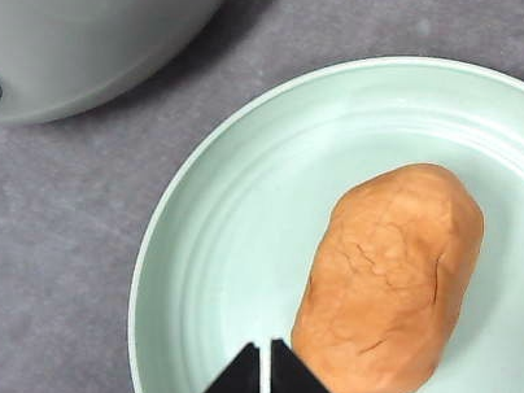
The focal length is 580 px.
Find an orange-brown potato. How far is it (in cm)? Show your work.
Pixel: (397, 253)
Endpoints: (314, 263), (460, 309)
Apparent size = sqrt((460 - 314)^2 + (309 - 263)^2) = 153 px
Physical size ≈ 5.0 cm
Depth = focal length * physical size / apparent size = 580 * 5.0 / 153 = 19.0 cm
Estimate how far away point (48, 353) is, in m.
0.28
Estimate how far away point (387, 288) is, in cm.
18.5
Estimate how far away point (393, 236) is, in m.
0.19
